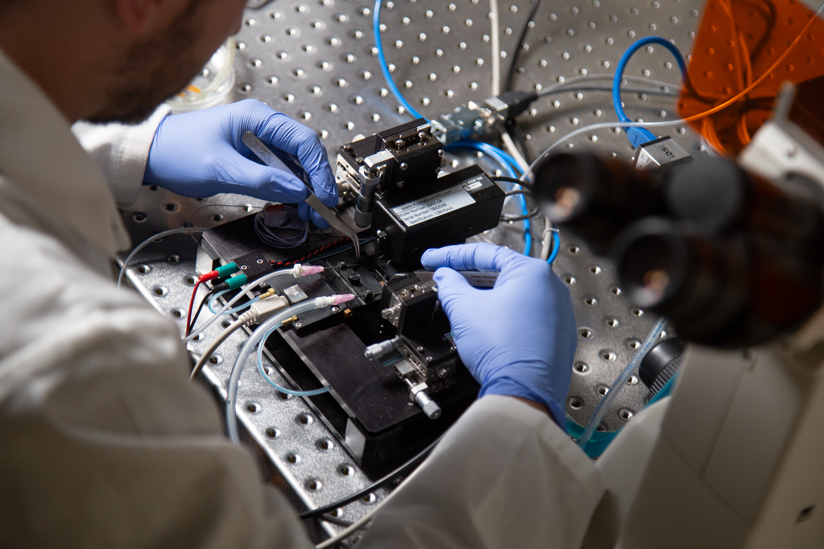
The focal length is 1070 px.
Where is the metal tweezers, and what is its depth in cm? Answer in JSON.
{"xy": [310, 192], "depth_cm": 87.0}
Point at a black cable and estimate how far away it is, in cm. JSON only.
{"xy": [375, 484], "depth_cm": 74.3}
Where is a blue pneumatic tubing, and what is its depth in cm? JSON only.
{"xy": [509, 171], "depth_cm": 95.9}
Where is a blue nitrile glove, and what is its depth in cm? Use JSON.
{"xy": [230, 161], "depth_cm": 88.5}
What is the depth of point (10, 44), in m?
0.61
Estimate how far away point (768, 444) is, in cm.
58.6
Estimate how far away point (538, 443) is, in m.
0.71
